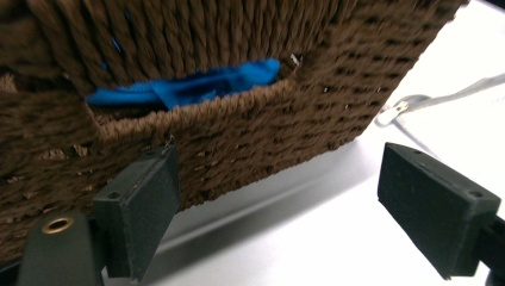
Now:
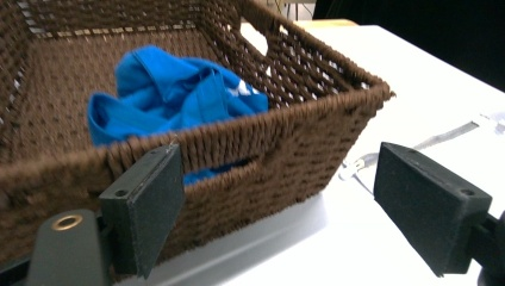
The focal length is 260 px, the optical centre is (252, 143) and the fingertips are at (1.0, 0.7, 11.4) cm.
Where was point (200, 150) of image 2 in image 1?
[211, 20]
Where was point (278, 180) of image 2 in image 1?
[312, 112]
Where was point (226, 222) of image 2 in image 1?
[243, 168]
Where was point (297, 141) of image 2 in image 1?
[350, 41]
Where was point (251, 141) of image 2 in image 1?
[293, 18]
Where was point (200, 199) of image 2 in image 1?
[209, 127]
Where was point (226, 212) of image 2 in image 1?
[244, 154]
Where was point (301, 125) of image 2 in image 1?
[364, 8]
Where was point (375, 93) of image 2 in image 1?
out of view
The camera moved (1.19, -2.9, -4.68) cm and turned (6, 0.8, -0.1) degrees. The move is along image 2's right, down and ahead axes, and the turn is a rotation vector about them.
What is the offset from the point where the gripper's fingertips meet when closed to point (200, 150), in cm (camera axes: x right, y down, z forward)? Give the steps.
In image 1: (211, 20)
Lens distortion: small
With the camera's turn undone = (211, 20) rotated by (-6, -0.8, 0.1) degrees = (209, 52)
Shift in y = 52 - 150 = -98 px
Pixels from centre = 52 - 143 = -91 px
Depth = (focal length × move down - pixels from centre × move ahead) / shift = (260 × (-2.9) - (-91) × (-4.68)) / (-98) = (-754 - 425.88) / (-98) = -1179.88 / (-98) = 12.0 cm
Right of the camera = (x - centre x) × depth / focal length = (200 - 252) × 12.0 / 260 = -2.4 cm
Down from the camera = (y - centre y) × depth / focal length = (150 - 143) × 12.0 / 260 = 0.3 cm
Offset = (right, down, depth) - fingertips = (-2.4, 0.3, 12.0) - (1.0, 0.7, 11.4) = (-3.4, -0.4, 0.6) cm
If I closed now, would that point be between the fingertips? maybe
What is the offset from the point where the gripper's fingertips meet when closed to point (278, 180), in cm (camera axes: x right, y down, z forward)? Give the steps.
In image 1: (312, 112)
Lens distortion: small
With the camera's turn undone = (312, 112) rotated by (-6, -0.8, 0.1) degrees = (308, 140)
Shift in y = 140 - 180 = -40 px
Pixels from centre = 140 - 143 = -3 px
Depth = (focal length × move down - pixels from centre × move ahead) / shift = (260 × (-2.9) - (-3) × (-4.68)) / (-40) = (-754 - 14.04) / (-40) = -768.04 / (-40) = 19.2 cm
Right of the camera = (x - centre x) × depth / focal length = (278 - 252) × 19.2 / 260 = 1.9 cm
Down from the camera = (y - centre y) × depth / focal length = (180 - 143) × 19.2 / 260 = 2.7 cm
Offset = (right, down, depth) - fingertips = (1.9, 2.7, 19.2) - (1.0, 0.7, 11.4) = (0.9, 2.0, 7.8) cm
If I closed now, would that point be between the fingertips? no
